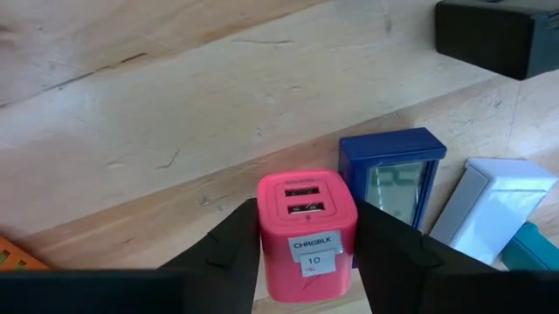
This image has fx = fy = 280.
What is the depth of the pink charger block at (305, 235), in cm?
8.3
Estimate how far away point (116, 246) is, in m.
0.113
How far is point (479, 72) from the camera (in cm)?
9.4
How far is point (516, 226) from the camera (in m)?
0.125
